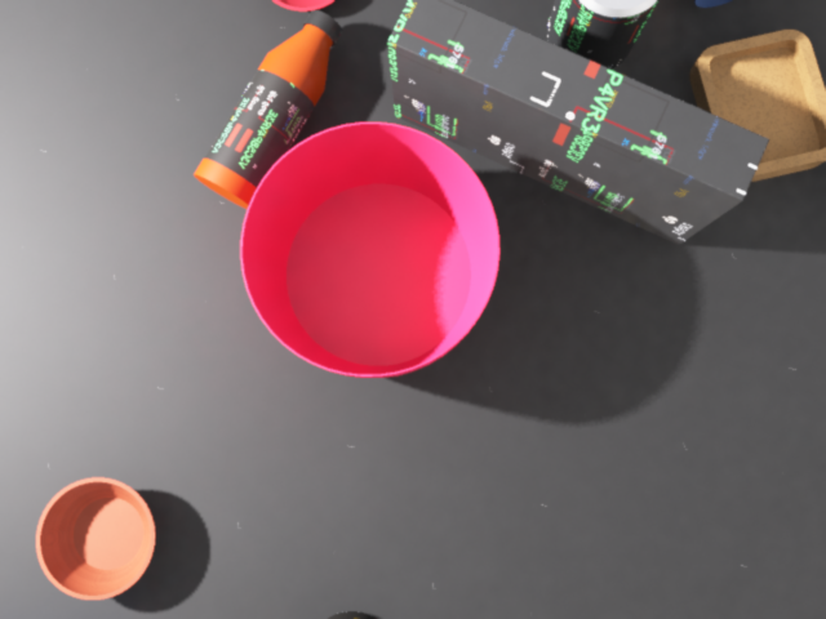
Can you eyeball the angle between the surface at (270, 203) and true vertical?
3°.
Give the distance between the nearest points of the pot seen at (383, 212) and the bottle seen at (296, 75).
2.8 centimetres.
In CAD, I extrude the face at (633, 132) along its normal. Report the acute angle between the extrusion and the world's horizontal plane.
90°.
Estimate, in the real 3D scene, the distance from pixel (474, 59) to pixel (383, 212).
17.1 centimetres.
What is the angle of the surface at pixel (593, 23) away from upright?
0°.
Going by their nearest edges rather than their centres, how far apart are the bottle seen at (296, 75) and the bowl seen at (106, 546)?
23.6 centimetres.
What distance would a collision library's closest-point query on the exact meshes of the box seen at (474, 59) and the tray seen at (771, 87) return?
2.3 centimetres.
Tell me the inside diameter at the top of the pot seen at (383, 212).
17.8 centimetres.
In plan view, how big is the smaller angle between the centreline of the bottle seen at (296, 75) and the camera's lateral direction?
61°.
